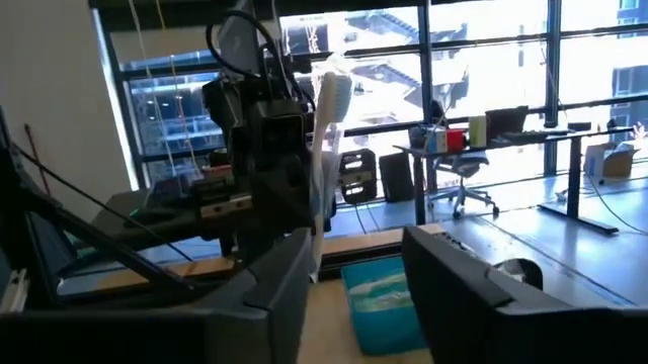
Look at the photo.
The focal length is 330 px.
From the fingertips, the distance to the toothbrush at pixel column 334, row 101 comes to 10.4 cm.
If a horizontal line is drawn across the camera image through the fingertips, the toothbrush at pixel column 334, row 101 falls above it.
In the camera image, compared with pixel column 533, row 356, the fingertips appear higher.
